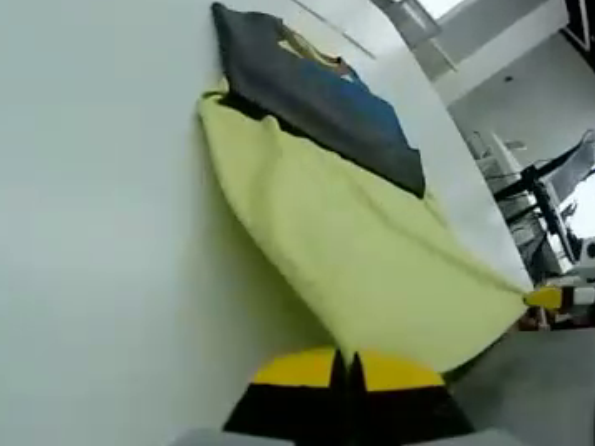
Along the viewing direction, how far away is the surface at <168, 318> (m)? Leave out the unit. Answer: 0.16
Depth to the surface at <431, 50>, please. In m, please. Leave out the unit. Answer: 3.40
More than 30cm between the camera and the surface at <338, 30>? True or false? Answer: true
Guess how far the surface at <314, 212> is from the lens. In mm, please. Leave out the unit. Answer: 252
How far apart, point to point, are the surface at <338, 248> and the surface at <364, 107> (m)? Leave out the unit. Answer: 0.27
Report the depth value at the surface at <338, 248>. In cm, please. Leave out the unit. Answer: 24
